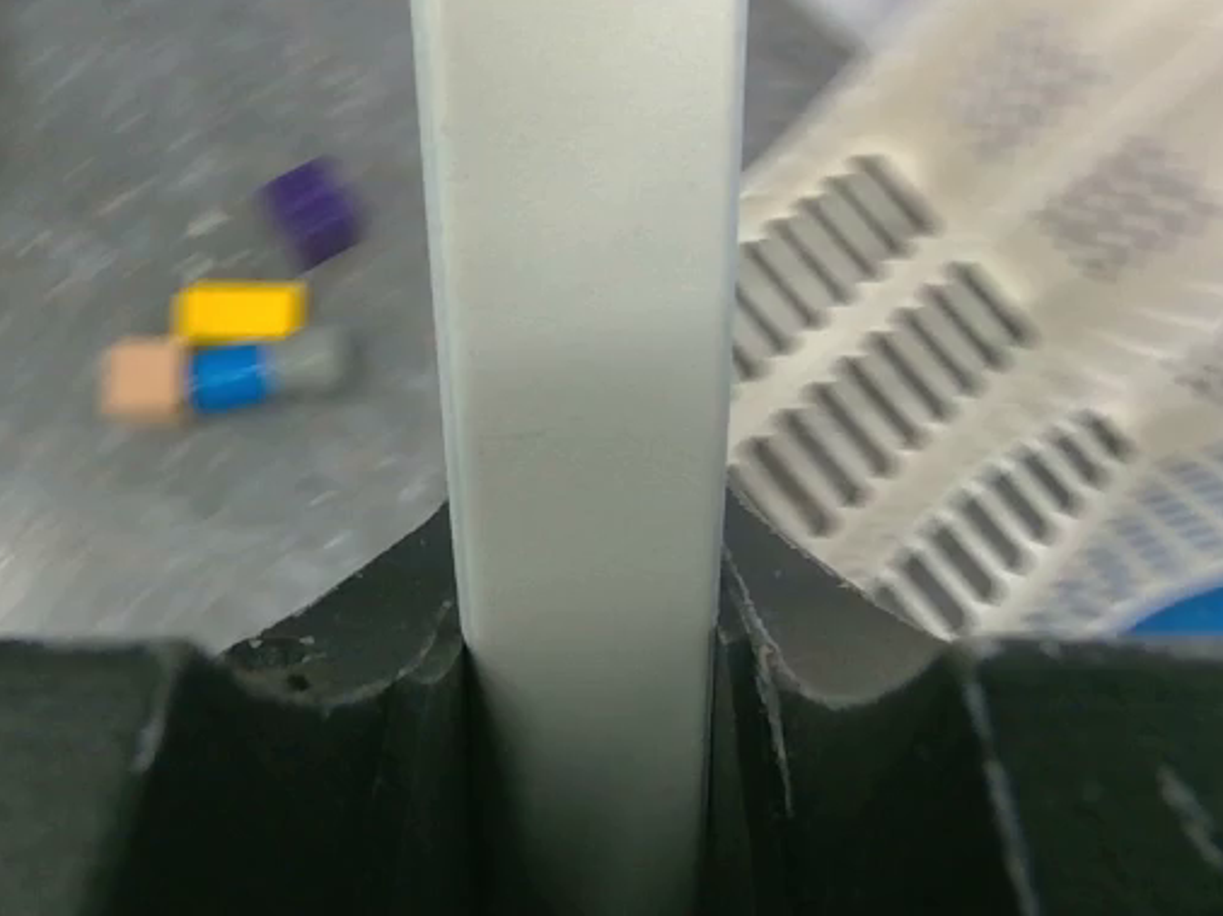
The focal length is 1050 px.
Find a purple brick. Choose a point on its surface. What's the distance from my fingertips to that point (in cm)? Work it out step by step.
Where the fingertips would meet: at (597, 457), depth: about 15.0 cm
Purple brick: at (310, 209), depth: about 46.6 cm
Ahead = object depth - fingertip depth = 46.6 - 15.0 = 31.6 cm
Right of the fingertips: about -13.2 cm
Down from the fingertips: about -7.5 cm
Distance = sqrt(ahead^2 + right^2 + down^2) = sqrt(31.6^2 + (-13.2)^2 + (-7.5)^2) = 35.1 cm
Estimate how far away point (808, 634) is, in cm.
7.9
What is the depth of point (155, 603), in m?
0.433
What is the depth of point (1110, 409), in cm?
56.3
